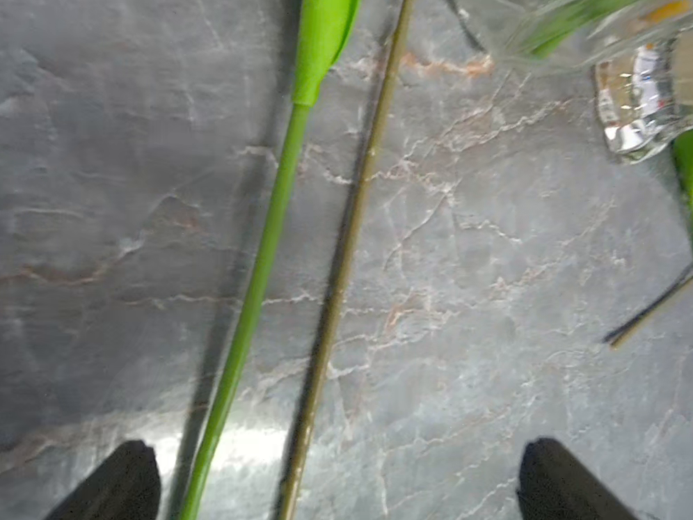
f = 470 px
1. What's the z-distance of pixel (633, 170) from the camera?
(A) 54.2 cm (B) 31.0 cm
B
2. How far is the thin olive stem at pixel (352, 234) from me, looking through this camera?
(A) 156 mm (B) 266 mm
A
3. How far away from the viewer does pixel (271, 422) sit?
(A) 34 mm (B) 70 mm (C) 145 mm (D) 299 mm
C
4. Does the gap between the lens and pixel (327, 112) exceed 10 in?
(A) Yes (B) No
B
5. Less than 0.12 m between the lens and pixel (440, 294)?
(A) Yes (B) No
B
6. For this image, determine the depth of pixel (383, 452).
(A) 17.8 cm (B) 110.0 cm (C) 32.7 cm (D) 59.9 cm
A
